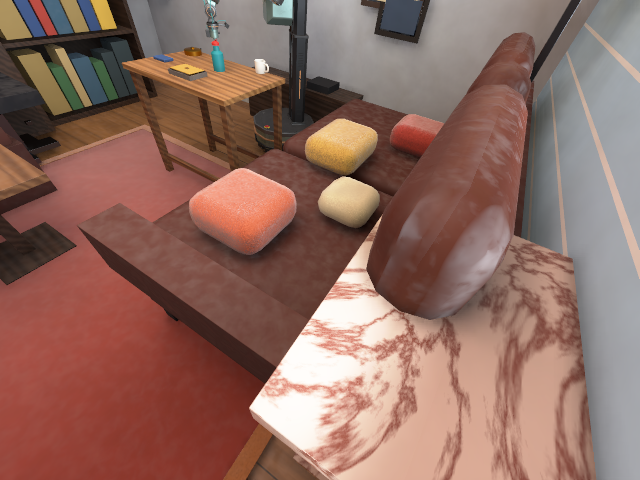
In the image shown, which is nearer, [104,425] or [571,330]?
[571,330]

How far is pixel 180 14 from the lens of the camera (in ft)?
10.237

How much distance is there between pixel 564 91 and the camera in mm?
1190

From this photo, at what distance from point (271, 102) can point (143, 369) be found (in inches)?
103.43

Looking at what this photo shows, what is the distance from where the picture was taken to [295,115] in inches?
94.59

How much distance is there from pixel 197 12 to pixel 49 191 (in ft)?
8.263

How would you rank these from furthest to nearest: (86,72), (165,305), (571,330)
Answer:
(86,72), (165,305), (571,330)

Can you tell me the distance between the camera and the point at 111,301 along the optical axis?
1.390 metres

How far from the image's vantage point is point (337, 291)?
0.435 meters

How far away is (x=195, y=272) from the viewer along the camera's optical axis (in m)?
0.763

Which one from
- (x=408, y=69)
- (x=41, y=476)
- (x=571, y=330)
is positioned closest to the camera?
(x=571, y=330)

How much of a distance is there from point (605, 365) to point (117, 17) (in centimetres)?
418.6

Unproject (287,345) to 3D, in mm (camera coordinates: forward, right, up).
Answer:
(647, -78, -255)

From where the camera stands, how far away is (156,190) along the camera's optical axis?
2015 millimetres

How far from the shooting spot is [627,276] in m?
0.391

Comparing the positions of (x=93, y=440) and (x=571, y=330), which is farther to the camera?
(x=93, y=440)

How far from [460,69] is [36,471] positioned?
3214 mm

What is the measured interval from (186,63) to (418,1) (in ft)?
5.575

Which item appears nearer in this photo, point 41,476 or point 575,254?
point 575,254

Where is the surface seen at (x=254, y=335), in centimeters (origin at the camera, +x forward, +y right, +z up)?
(65.6, -16.0, -23.4)

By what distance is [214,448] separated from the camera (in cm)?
102.8

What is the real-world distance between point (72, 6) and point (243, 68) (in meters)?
1.920

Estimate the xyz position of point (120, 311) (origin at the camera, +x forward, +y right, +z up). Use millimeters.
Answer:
(1359, -1011, -363)
